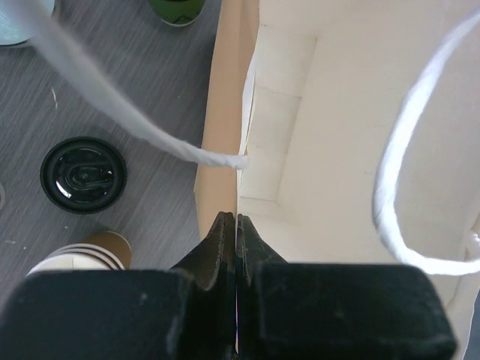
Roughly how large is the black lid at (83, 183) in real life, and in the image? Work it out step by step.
Physical size: about 8.5 cm
Edge pixels: (83, 137), (83, 213)
Size in the image = 213 - 137 = 76 px
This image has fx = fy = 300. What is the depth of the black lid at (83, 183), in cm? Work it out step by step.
Distance = focal length * physical size / size in the image = 300 * 8.5 / 76 = 33.6 cm
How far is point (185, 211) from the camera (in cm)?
39.3
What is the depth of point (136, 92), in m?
0.364
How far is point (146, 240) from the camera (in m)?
0.390
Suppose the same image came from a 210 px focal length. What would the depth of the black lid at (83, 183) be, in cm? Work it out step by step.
Distance = focal length * physical size / size in the image = 210 * 8.5 / 76 = 23.5 cm
